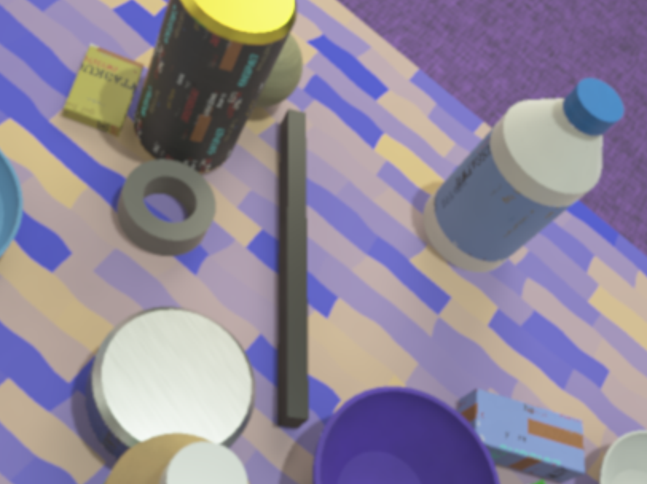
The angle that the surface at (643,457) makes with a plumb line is 52 degrees.
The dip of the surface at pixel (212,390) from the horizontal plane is 0 degrees.
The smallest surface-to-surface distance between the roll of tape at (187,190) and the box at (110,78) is 1.3 inches.
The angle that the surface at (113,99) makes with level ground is 0 degrees.
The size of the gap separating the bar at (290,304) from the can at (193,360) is 0.9 inches.
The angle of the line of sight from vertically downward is 39 degrees.
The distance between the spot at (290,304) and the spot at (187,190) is 3.7 inches.
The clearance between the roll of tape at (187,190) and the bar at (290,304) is 1.8 inches.
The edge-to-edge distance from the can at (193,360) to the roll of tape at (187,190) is 1.9 inches.
